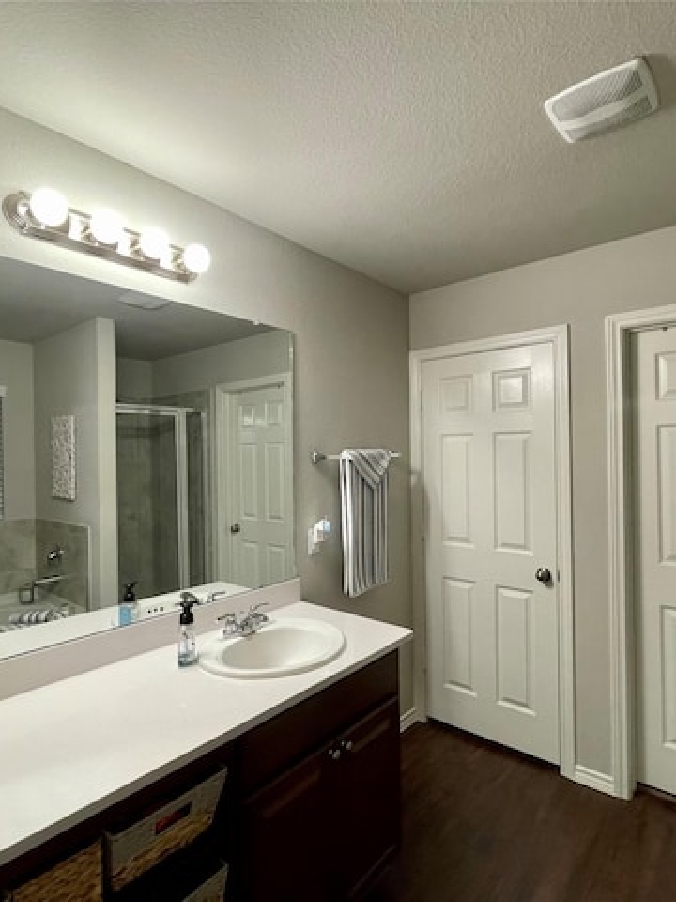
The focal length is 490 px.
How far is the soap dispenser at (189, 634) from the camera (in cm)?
145.1
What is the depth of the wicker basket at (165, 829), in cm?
97.5
